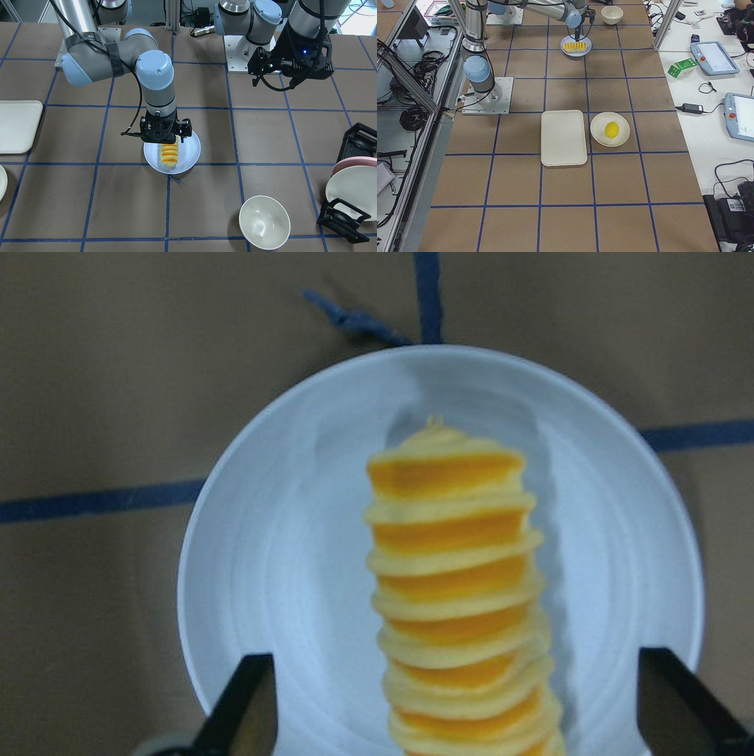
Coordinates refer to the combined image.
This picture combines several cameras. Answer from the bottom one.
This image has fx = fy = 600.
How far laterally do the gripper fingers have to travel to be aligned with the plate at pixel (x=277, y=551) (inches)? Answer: left: 3 inches
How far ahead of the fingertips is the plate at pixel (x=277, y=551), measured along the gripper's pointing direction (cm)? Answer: 9 centimetres
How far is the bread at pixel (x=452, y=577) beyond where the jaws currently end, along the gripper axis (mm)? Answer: 42 millimetres
